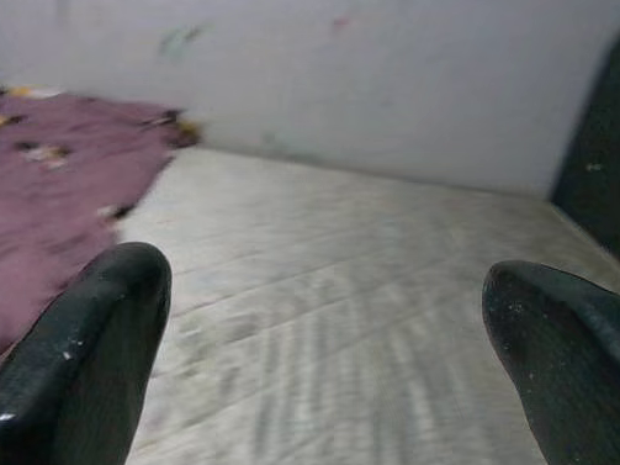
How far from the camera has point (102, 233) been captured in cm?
88.8

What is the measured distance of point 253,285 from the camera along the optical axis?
845 mm

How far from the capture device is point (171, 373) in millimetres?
634

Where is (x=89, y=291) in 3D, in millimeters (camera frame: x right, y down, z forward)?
(-34, 9, 75)

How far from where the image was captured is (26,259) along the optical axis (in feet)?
2.52

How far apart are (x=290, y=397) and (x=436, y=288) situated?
1.364 ft

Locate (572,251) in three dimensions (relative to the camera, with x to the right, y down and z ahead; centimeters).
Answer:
(61.4, 4.4, 118.8)

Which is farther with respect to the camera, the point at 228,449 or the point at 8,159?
the point at 8,159

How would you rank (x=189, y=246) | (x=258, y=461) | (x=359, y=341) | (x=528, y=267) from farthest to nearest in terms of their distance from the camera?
(x=189, y=246), (x=359, y=341), (x=258, y=461), (x=528, y=267)

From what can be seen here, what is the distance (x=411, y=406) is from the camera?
650 mm

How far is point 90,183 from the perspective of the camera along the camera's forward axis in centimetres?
104.5

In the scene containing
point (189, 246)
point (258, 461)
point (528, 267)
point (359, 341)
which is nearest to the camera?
point (528, 267)

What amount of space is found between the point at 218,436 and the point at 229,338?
0.17 m

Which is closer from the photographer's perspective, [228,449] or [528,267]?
[528,267]

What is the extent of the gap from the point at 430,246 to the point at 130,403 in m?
1.05

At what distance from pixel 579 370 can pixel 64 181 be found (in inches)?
43.92

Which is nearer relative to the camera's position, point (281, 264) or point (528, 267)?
point (528, 267)

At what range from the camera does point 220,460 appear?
530 millimetres

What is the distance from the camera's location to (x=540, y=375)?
0.08m

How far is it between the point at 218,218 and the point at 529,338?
0.99 m

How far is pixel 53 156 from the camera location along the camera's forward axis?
1.13 metres

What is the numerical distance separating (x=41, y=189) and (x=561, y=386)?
1084 mm

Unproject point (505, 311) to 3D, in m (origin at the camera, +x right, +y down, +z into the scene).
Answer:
(0.037, 0.015, 0.096)
